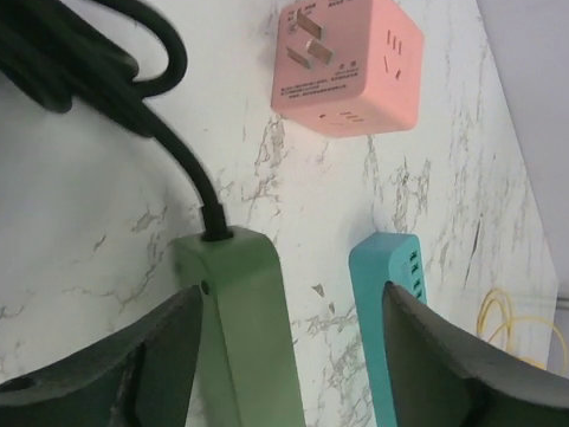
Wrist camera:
| depth difference (the pink cube adapter seen at [348, 58] farther than the green strip seen at [253, 356]) | 6.1 centimetres. |
| the green strip seen at [253, 356]–the pink cube adapter seen at [348, 58] distance | 14.6 centimetres. |
| pixel [89, 45] depth estimate | 14.9 centimetres. |
| pixel [492, 38] camera depth | 54.5 centimetres. |
